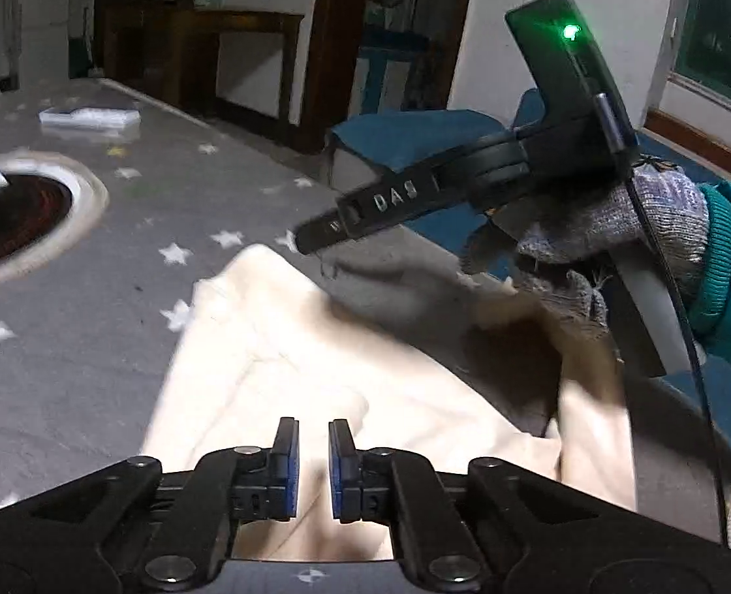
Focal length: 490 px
What is the depth value of the cream garment at (324, 369)?
Around 24.9 centimeters

What is the depth value of the grey star-printed table cover at (49, 375)?
Around 21.1 centimeters

What is the depth value of point (451, 430)?
Around 22.5 centimeters

What is the depth value of point (66, 589)?
Around 4.5 centimeters

